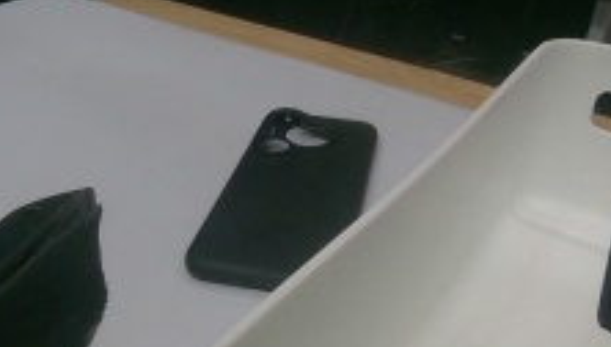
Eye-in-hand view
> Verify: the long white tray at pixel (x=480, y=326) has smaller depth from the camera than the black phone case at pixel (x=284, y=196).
Yes
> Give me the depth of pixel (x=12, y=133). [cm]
I'd estimate 39.5 cm.
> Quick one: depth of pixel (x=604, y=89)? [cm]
I'd estimate 29.7 cm.
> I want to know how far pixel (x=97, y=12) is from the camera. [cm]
Somewhere near 60.6 cm.
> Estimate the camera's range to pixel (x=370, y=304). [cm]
19.2 cm or so.
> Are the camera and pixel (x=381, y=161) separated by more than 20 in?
No
